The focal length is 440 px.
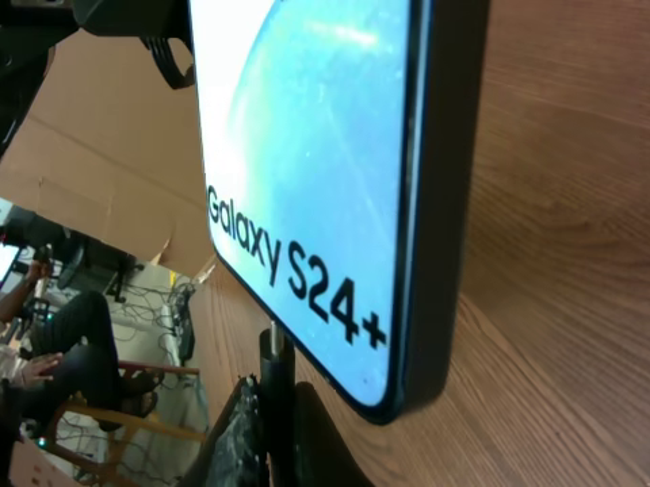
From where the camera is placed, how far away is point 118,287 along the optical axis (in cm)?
415.5

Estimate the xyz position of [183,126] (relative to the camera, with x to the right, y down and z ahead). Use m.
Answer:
(-0.251, -0.208, 0.760)

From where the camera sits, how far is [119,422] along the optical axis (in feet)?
6.65

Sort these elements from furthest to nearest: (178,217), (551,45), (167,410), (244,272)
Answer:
(167,410) > (178,217) > (551,45) > (244,272)

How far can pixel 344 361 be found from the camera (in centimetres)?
5.6

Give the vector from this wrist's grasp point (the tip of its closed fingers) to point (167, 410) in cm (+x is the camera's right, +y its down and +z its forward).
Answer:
(-101.4, 104.9, 267.2)

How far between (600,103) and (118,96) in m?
0.67

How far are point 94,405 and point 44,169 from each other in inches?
64.96

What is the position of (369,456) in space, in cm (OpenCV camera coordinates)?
(4.5, 22.2, 46.2)

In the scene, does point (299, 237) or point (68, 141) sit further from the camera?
point (68, 141)

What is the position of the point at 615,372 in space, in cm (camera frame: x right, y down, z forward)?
(21.6, 9.6, 34.5)

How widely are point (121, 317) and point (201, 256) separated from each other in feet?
10.50

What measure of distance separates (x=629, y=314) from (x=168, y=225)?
73.8 cm

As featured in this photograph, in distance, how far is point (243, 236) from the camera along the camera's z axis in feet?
0.27

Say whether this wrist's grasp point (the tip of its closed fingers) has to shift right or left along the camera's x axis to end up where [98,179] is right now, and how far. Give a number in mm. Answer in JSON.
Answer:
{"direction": "left", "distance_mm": 397}

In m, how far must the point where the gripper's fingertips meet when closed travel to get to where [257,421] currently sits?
0.02

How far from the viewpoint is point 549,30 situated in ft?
1.71

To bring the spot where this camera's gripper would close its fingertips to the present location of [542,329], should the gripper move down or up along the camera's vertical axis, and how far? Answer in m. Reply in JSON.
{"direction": "down", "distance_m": 0.039}

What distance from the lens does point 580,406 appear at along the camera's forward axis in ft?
1.15

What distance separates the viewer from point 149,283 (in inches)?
151.44

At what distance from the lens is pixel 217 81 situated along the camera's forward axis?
8.1 cm

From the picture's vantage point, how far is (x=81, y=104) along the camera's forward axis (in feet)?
2.24

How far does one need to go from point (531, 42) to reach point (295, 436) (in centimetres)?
58.9

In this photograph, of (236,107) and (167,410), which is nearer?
(236,107)

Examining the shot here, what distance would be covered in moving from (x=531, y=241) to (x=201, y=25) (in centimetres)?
41.3

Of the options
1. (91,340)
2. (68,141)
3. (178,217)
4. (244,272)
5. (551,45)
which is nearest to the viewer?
(244,272)

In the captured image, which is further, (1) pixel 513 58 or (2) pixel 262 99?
(1) pixel 513 58
